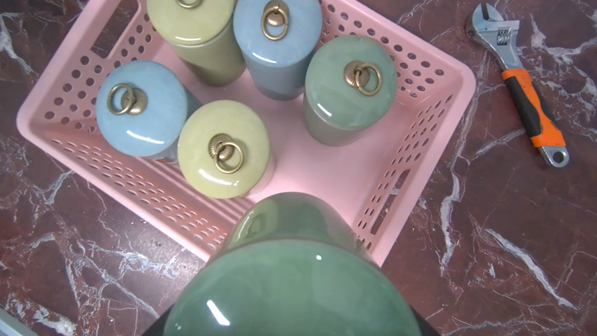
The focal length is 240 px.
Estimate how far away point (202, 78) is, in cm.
28.1
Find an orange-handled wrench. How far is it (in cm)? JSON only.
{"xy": [518, 80], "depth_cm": 28.0}
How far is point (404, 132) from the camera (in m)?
0.28
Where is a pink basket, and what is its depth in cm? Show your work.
Location: (464, 80)
Edges: (81, 13), (413, 208)
Apparent size = sqrt((413 - 81)**2 + (208 - 13)**2) = 385 px
True size ~ 34.3 cm
Distance = focal length * true size / apparent size = 240 * 34.3 / 385 = 21.4 cm
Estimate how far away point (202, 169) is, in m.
0.20
